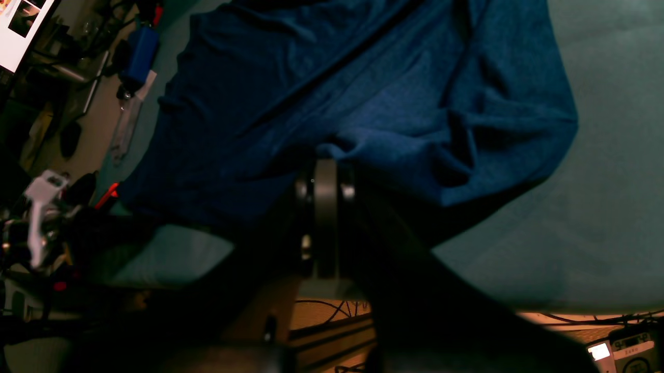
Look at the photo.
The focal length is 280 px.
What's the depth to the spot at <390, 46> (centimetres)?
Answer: about 27.5 cm
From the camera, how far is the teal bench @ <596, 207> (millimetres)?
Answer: about 172 mm
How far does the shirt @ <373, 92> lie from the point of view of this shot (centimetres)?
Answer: about 26.2 cm
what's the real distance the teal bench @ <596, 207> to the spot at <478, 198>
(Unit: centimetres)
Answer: about 6.6 cm
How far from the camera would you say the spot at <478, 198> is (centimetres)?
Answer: about 20.2 cm
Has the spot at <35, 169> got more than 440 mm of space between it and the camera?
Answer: yes
